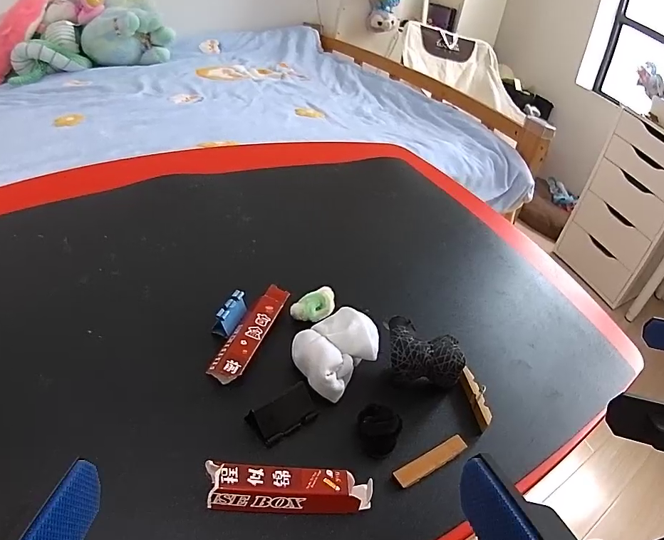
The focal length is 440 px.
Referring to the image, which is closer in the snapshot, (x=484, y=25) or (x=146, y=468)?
(x=146, y=468)

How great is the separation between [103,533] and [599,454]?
1.111 m

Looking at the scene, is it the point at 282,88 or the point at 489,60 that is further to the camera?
the point at 489,60

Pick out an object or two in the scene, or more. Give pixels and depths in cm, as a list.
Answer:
- bed [147,120]: 78.2 cm

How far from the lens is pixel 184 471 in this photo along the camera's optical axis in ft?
0.717

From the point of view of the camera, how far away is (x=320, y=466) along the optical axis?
0.242 metres

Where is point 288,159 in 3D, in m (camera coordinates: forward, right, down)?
(0.576, -0.055, -0.149)

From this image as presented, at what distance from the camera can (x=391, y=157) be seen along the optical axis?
664 mm

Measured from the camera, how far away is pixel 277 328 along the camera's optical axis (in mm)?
325

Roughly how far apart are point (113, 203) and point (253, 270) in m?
0.183

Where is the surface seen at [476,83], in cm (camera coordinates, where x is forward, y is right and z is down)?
(170.3, 62.9, -81.5)

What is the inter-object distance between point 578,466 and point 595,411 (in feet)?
2.304

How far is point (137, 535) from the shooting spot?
0.181 meters

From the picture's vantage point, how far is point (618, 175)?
132.0 centimetres

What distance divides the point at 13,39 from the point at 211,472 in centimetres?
138.8

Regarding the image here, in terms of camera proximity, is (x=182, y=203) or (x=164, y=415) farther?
(x=182, y=203)

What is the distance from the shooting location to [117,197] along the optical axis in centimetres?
42.8

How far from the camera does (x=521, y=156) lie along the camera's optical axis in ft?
3.361
